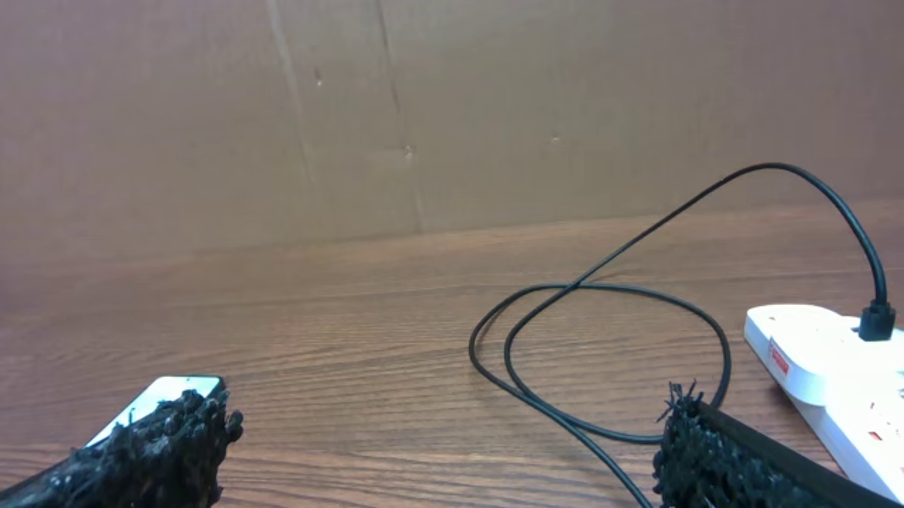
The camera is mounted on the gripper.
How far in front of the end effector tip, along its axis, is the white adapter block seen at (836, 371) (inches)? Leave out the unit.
5.3
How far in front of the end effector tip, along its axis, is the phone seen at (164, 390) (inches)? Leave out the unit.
9.7
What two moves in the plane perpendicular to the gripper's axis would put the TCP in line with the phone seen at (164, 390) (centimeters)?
left by 25.6; down by 21.1
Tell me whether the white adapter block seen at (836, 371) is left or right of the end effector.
right
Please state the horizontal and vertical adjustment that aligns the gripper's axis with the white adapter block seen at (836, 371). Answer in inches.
right by 8.6; down by 3.8
